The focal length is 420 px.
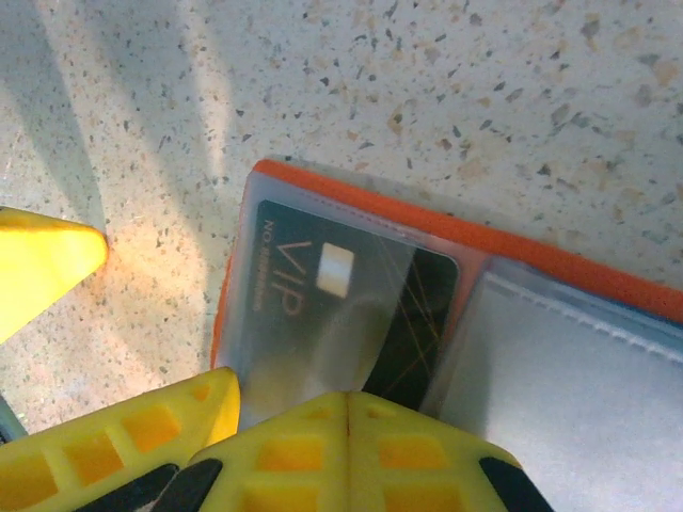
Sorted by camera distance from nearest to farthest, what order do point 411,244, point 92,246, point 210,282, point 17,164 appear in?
point 411,244 < point 210,282 < point 92,246 < point 17,164

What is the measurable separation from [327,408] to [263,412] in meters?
0.044

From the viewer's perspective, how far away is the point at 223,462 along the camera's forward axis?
0.063m

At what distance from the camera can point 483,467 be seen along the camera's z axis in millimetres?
60

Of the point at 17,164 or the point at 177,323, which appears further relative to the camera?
the point at 17,164

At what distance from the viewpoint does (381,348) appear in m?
0.094

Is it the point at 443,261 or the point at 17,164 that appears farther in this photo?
the point at 17,164

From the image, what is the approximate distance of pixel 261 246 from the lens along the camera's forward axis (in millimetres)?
114

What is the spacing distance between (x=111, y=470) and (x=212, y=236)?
7.3 centimetres

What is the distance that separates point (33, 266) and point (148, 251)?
43mm

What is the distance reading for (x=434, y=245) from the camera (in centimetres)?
8.5

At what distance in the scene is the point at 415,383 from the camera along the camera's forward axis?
8.9 cm

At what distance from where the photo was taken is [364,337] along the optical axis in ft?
0.316

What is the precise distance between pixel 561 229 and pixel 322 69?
0.066 metres

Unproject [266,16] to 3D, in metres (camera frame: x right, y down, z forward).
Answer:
(-0.021, -0.065, 0.111)

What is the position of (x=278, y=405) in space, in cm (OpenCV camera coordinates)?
(-1.8, 4.0, 11.5)

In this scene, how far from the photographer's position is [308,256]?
0.342 ft

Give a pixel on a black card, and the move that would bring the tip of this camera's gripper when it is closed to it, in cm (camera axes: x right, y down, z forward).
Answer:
[353,309], offset (0.1, -2.3, 0.5)
